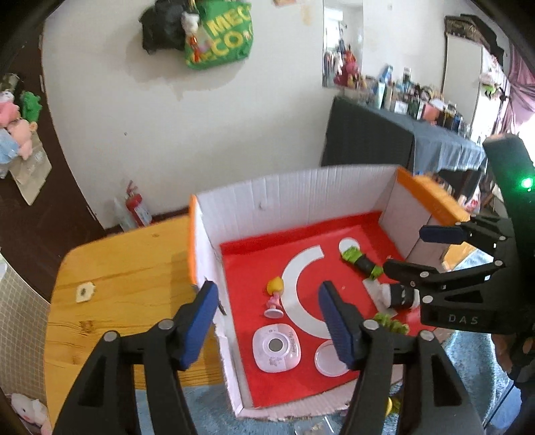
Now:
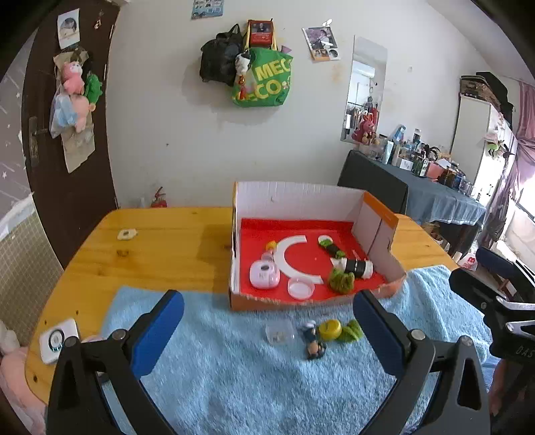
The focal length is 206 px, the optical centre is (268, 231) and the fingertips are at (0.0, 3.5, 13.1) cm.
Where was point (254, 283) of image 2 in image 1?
[264, 369]
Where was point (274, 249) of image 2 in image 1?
[280, 290]
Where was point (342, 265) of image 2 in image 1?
[384, 297]
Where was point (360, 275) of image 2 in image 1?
[409, 306]
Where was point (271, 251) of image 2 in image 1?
[277, 295]
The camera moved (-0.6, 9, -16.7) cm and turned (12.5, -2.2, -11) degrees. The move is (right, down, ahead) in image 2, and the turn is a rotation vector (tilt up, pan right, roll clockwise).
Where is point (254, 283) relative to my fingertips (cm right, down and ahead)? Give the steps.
Match in image 1: (264, 369)
Lens distortion: too large to triangulate
Depth by eye ~ 30.5 cm
Right of the camera ~ -2.1 cm
Down from the camera ~ 7.9 cm
From the fingertips = (right, down, depth) - fingertips = (-2.1, 7.9, 30.5) - (0.0, 3.5, 13.1) = (-2.1, 4.4, 17.4) cm
Between the fingers? no
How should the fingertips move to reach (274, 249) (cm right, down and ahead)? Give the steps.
Match in image 1: (280, 290)
Lens distortion: small
Corrected for the turn = (280, 290) rotated by (-12.5, 2.2, 11) degrees = (272, 345)
Shift in y = 345 - 249 = 96 px
Pixels from centre = 345 - 231 = 114 px
Depth = (focal length * move down - pixels from centre * move ahead) / shift = (206 * 9 - 114 * (-16.7)) / 96 = (1854 - (-1903.8)) / 96 = 3757.8 / 96 = 39.1 cm
Right of the camera = (x - centre x) * depth / focal length = (274 - 268) * 39.1 / 206 = 1.1 cm
Down from the camera = (y - centre y) * depth / focal length = (249 - 231) * 39.1 / 206 = 3.4 cm
From the fingertips = (right, down, depth) - fingertips = (1.1, 3.4, 39.1) - (0.0, 3.5, 13.1) = (1.1, -0.1, 26.0) cm
Between the fingers? no
